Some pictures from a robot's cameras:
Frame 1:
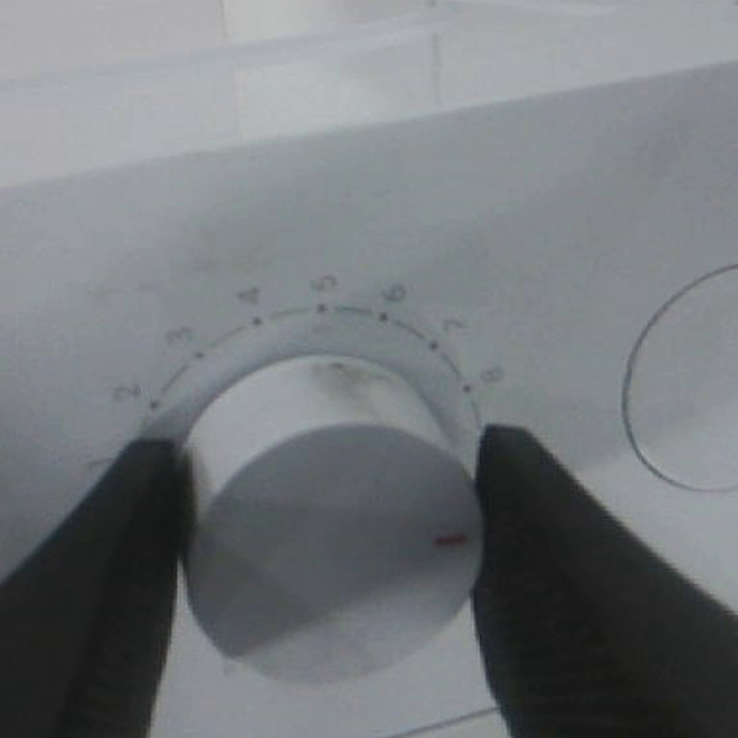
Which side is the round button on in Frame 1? Right
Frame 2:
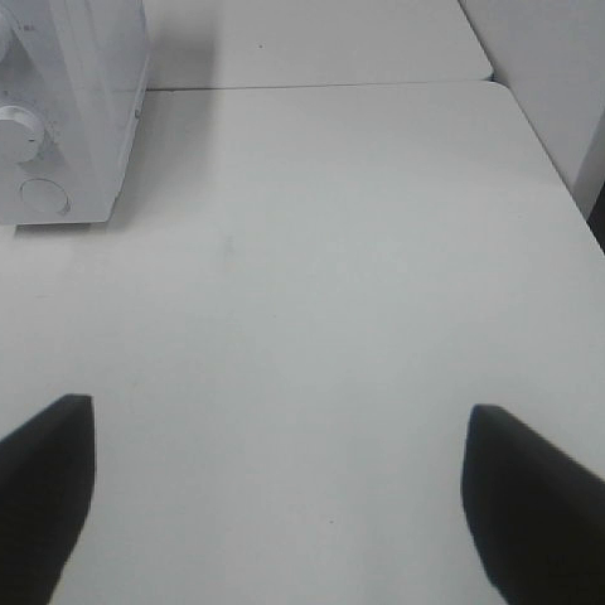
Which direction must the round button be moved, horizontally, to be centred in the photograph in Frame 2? Right
